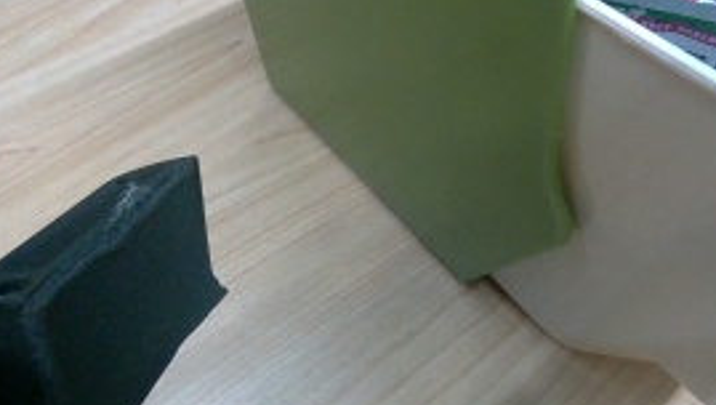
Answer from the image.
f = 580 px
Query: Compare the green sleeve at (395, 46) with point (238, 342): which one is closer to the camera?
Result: green sleeve at (395, 46)
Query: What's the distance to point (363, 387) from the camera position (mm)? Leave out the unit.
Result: 172
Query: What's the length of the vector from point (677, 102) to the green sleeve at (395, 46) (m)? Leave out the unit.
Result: 0.076
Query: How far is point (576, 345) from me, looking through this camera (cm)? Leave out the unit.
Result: 15.9
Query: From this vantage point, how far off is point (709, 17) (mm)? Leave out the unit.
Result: 133
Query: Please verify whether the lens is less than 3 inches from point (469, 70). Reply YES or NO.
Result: NO
